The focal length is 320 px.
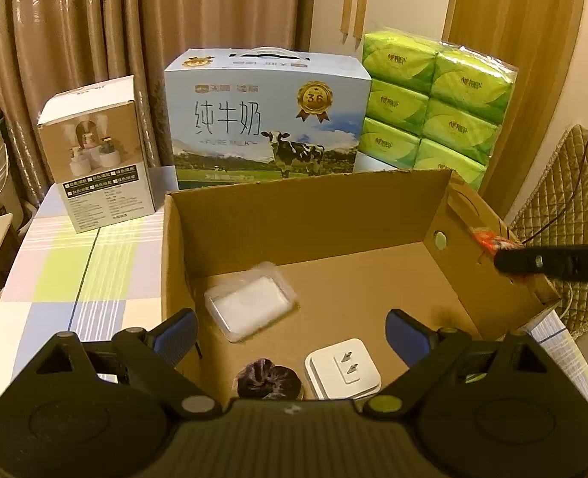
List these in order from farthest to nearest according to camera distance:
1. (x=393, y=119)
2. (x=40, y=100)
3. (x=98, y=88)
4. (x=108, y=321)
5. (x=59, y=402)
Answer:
(x=40, y=100) > (x=393, y=119) > (x=98, y=88) > (x=108, y=321) > (x=59, y=402)

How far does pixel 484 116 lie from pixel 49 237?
0.71m

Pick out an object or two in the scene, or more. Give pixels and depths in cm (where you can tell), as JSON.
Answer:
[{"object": "quilted chair", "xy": [575, 228]}, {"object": "blue milk carton case", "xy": [267, 117], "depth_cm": 40.4}, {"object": "small white product box", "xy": [96, 151], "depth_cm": 33.6}, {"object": "open cardboard box", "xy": [314, 224], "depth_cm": 35.8}, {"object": "clear plastic floss-pick case", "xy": [252, 306]}, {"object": "red packet", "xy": [491, 239]}]

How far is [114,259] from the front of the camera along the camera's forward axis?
1.239 ft

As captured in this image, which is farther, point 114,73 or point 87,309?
point 114,73

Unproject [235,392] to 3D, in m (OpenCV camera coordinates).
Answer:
(-0.056, 0.148, 0.279)

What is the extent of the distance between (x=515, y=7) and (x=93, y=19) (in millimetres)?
1303

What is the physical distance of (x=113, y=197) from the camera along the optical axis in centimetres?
39.1

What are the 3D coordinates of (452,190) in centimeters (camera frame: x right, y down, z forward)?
(19.6, -6.0, 35.8)

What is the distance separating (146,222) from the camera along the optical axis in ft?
1.42

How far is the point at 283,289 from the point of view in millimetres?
367

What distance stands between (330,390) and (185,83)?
0.39 metres

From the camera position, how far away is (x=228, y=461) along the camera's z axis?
0.04 m

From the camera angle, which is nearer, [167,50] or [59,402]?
[59,402]

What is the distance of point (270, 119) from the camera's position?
0.41 metres

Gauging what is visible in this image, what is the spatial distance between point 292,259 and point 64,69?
51.40 inches

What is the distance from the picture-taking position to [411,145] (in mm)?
538

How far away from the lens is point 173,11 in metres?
0.92
